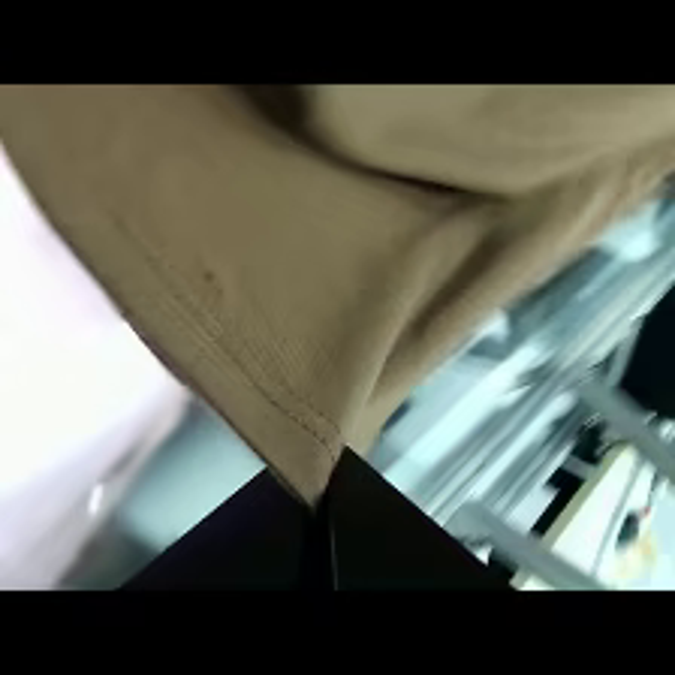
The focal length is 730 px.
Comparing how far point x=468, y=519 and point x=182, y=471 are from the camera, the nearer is point x=182, y=471.
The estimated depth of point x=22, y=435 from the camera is 255mm.
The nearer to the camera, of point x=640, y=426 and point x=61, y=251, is point x=61, y=251.
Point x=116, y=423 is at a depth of 286mm.
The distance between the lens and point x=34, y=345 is 239mm.
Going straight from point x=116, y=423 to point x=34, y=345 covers 58mm.
